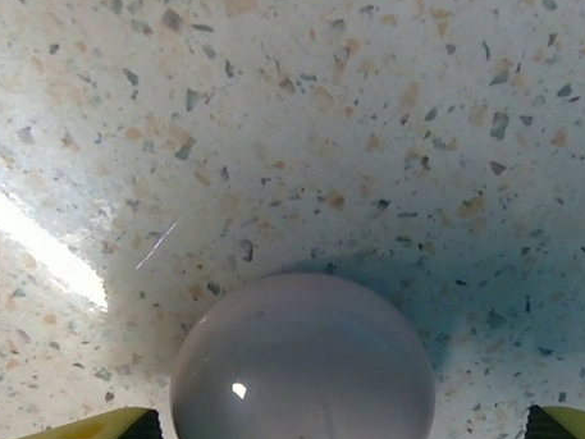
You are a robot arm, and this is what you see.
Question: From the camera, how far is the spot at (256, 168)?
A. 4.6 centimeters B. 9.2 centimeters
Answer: B.

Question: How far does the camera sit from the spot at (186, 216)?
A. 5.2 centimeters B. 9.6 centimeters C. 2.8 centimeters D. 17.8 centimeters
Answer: B.

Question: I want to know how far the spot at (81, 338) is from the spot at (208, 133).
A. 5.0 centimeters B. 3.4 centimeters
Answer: A.

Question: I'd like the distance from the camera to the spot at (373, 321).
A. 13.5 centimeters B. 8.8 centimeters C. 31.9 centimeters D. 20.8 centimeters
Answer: B.

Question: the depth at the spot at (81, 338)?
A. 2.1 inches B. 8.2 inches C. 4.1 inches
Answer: C.

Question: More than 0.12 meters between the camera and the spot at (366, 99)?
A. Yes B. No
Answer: B.

